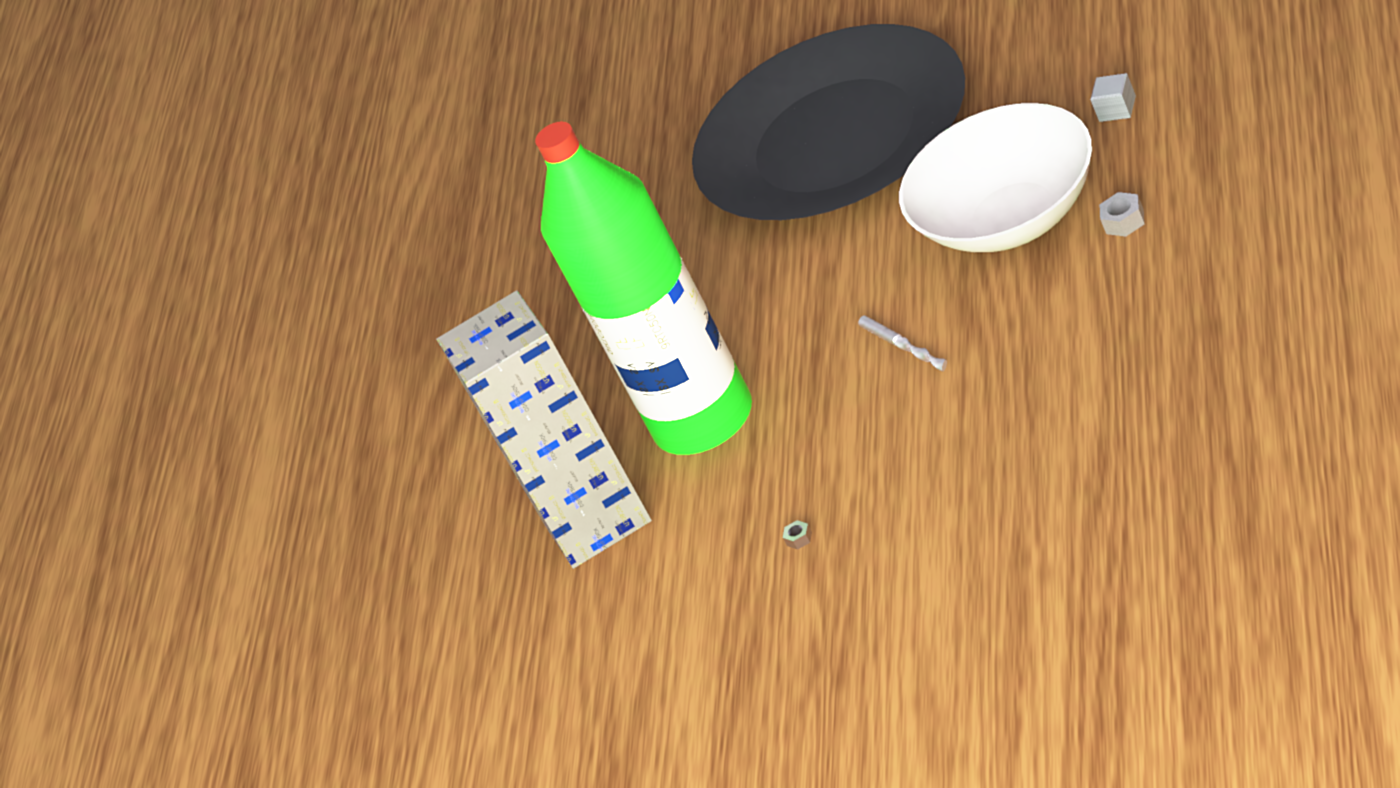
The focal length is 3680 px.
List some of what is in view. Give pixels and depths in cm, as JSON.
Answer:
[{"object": "nut", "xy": [797, 530], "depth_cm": 286.6}, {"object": "cube", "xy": [1113, 97], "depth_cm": 307.0}]

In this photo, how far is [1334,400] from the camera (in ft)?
9.03

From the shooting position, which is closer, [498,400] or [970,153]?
[498,400]

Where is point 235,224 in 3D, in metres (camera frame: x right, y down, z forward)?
(-0.438, -0.160, 3.475)

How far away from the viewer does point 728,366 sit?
296.7cm

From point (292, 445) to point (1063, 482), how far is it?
0.74 m

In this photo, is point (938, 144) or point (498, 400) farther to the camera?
point (938, 144)

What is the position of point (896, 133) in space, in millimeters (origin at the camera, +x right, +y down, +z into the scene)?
(170, -225, 3182)

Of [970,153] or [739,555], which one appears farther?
[970,153]

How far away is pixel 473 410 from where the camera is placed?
313.4cm

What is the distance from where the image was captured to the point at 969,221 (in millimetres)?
3058

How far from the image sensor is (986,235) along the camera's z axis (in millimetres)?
3037

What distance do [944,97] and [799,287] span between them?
22.7 centimetres

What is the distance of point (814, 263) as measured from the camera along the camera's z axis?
3.10 meters

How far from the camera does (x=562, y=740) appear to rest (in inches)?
110.32

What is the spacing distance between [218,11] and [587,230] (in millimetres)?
1049

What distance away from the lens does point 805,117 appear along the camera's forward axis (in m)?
3.25

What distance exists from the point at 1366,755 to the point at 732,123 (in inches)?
39.52
